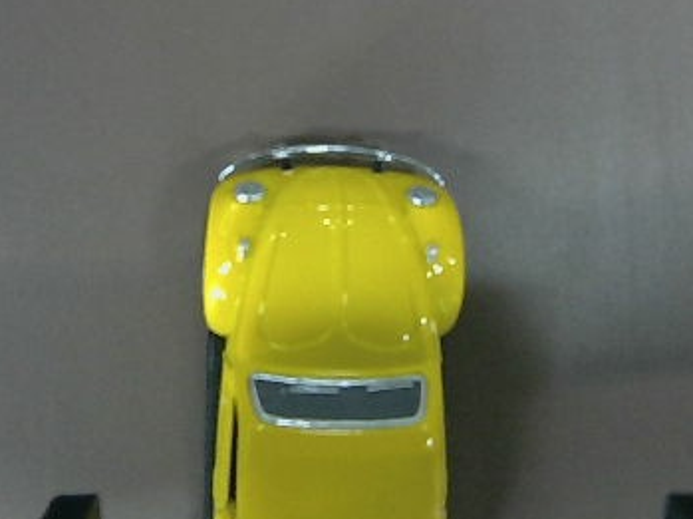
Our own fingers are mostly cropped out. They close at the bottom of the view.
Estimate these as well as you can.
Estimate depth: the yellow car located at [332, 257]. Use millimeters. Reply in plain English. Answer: That's 154 millimetres.
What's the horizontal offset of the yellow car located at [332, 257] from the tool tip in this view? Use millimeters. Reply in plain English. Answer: Just about 8 millimetres left.
